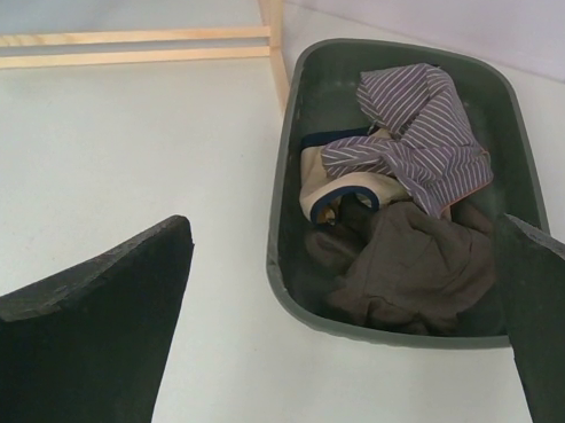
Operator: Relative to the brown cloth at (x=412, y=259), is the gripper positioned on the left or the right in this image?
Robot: left
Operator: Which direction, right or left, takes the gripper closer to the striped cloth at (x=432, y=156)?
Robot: right
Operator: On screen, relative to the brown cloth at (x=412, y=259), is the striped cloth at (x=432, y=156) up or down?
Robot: up
